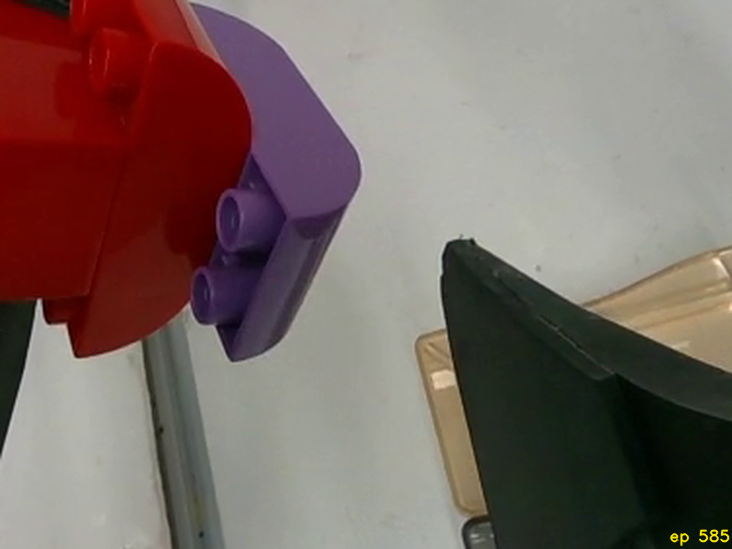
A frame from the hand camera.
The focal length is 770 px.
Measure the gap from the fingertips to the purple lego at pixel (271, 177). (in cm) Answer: That's about 4.2 cm.
